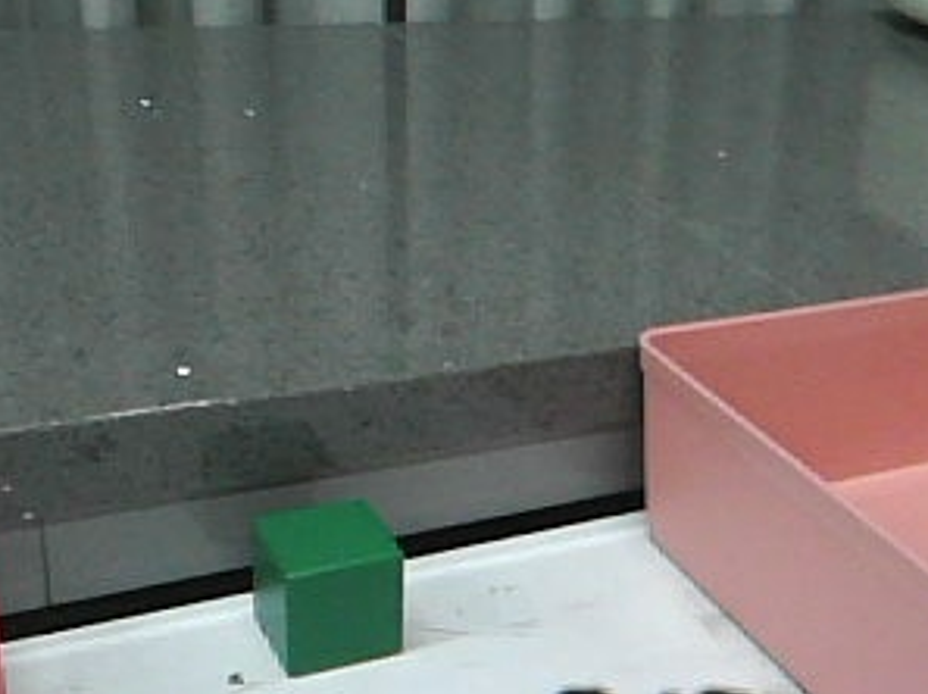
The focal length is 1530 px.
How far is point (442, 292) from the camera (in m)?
0.74
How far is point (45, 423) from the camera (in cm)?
58.6
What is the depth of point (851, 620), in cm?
58.8
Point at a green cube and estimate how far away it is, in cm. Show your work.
Position in the image: (326, 561)
Edges: (318, 508), (340, 663)
Span in pixels = sqrt((340 - 318)^2 + (663 - 508)^2) = 157 px
Physical span ≈ 6.3 cm
Depth = focal length * physical span / span in pixels = 1530 * 6.3 / 157 = 61.4 cm
